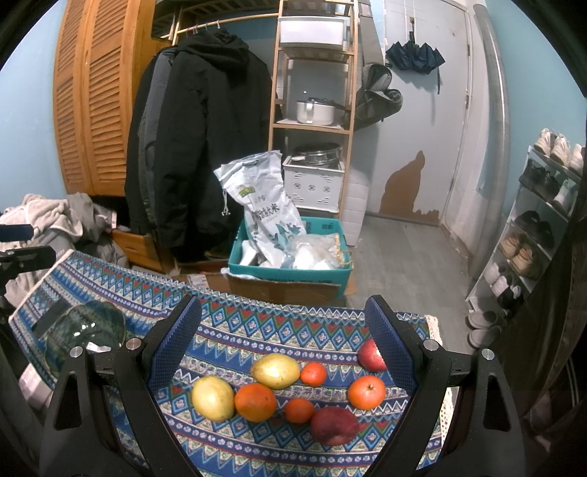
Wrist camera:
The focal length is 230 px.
depth order the patterned cloth @ (257, 319) vs pixel (233, 132) - farther = Pixel (233, 132)
the orange @ (256, 403) distance to camera = 26.6 cm
farther from viewpoint pixel (397, 346) vs pixel (178, 282) = Pixel (178, 282)
extra depth of pixel (99, 287) over pixel (218, 373) = 12.7 cm
pixel (185, 308) depth = 9.7 cm
range the patterned cloth @ (257, 319) to the orange @ (256, 403) = 19.1 cm
distance from camera to pixel (323, 107) = 72.0 cm
point-to-point distance pixel (185, 308)–pixel (233, 132) = 68.0 cm
